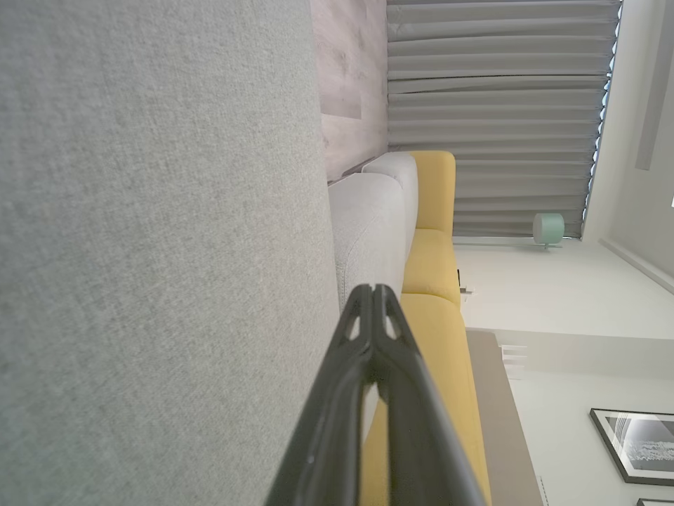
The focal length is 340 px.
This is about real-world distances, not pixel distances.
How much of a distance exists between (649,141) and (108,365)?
3.772 metres

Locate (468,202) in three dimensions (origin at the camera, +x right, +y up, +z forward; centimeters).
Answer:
(135.5, 52.8, 343.9)

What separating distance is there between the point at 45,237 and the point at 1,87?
4.3 cm

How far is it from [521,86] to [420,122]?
94.6cm

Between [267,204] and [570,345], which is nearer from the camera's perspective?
[267,204]

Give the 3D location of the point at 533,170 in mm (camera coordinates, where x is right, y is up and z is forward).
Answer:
(1909, 807, 3176)

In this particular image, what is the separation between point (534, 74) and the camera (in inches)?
115.38

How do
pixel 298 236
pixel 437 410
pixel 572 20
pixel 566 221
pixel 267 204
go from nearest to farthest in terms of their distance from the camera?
pixel 437 410 < pixel 267 204 < pixel 298 236 < pixel 572 20 < pixel 566 221

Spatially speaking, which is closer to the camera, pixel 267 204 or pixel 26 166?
pixel 26 166

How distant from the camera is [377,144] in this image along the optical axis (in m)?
2.842

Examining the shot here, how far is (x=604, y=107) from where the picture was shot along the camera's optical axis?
2.844 m

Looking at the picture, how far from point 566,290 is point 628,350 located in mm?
604

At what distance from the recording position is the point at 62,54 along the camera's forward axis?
11.7 cm

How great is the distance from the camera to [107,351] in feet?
0.429

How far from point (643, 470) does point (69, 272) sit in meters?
1.960

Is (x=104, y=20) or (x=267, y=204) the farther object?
(x=267, y=204)

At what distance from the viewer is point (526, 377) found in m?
1.839

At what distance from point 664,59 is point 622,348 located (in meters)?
2.451

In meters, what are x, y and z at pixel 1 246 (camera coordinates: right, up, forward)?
(-0.094, 0.002, 0.101)

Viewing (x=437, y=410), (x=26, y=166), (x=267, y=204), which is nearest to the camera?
(x=437, y=410)

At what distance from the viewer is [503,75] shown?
118.16 inches

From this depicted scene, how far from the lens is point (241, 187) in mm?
215

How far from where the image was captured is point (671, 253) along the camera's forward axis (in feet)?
7.481
